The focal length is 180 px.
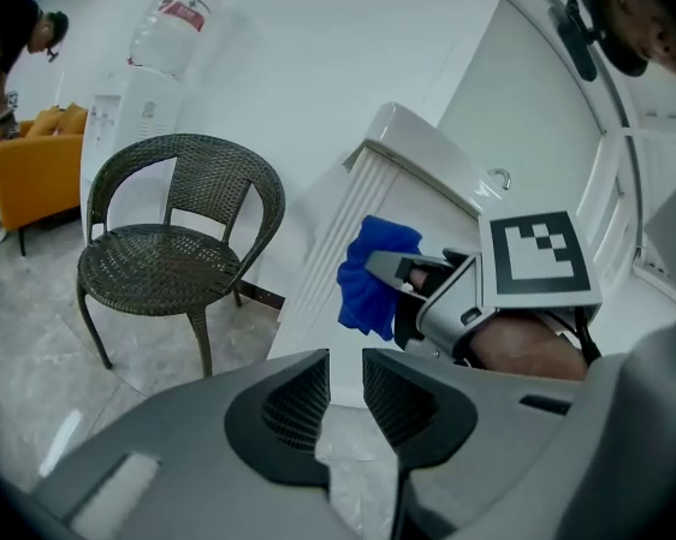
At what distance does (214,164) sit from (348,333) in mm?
689

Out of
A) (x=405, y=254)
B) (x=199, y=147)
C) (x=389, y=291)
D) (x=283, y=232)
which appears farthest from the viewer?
(x=283, y=232)

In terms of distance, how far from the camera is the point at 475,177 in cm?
19.7

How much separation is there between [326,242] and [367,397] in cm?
19.2

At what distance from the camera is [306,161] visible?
62.7 cm

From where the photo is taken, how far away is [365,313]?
19.8 centimetres

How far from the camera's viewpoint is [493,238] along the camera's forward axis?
85 mm

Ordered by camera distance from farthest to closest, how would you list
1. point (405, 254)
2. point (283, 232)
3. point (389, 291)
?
point (283, 232) → point (389, 291) → point (405, 254)

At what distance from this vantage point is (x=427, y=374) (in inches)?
2.55

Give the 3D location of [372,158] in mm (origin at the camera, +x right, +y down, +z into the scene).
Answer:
(40, -136, 195)

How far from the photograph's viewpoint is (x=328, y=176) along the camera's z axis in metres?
0.66

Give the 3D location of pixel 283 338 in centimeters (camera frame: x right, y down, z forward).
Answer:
(-10.8, 13.6, 34.2)

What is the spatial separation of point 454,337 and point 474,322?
0.01 meters

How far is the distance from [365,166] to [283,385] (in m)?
0.23

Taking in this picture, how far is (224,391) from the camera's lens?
0.180ft

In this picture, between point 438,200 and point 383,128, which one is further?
point 438,200

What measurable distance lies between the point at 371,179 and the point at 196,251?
1.835ft

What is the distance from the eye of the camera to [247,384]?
0.202 ft

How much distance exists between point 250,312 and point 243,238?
14.99 inches

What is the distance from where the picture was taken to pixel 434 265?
0.419ft

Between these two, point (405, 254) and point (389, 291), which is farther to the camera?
point (389, 291)

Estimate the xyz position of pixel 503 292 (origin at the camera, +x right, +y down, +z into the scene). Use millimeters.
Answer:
(83, 13, 71)

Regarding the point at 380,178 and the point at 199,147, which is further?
the point at 199,147
